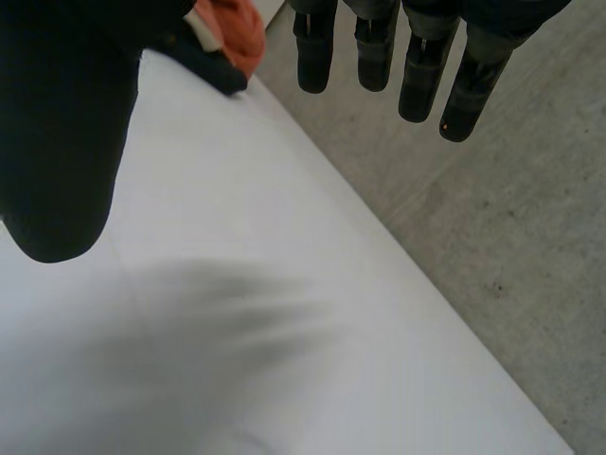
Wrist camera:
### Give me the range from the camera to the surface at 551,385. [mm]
about 532 mm

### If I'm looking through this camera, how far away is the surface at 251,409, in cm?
about 19.2 cm

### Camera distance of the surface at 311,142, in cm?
about 81.1 cm

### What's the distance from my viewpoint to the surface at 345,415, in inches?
about 9.3 in

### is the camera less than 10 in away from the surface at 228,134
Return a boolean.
false

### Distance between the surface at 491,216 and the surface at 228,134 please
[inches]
about 17.0 in

